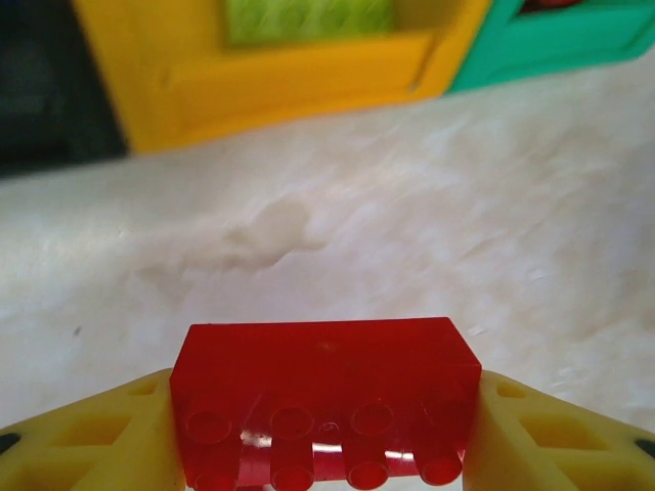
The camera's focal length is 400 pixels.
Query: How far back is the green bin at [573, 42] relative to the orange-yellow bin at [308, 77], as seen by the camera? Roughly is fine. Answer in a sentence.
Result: Seen from the camera, the green bin at [573, 42] lies further off than the orange-yellow bin at [308, 77] by about 4cm.
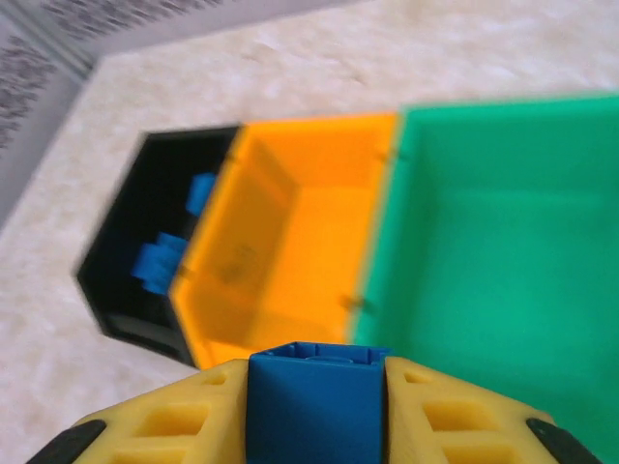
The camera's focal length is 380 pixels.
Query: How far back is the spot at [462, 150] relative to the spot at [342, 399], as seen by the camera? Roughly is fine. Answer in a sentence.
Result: Seen from the camera, the spot at [462, 150] lies further off than the spot at [342, 399] by about 16cm.
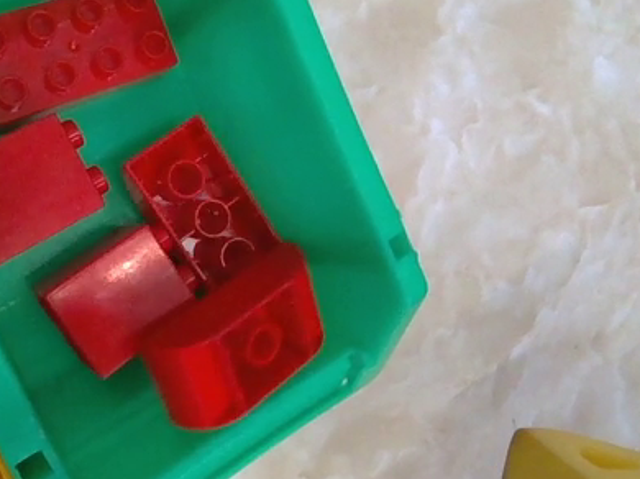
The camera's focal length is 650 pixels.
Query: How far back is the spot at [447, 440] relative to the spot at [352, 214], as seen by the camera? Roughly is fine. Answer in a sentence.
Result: Seen from the camera, the spot at [447, 440] lies further off than the spot at [352, 214] by about 11cm.
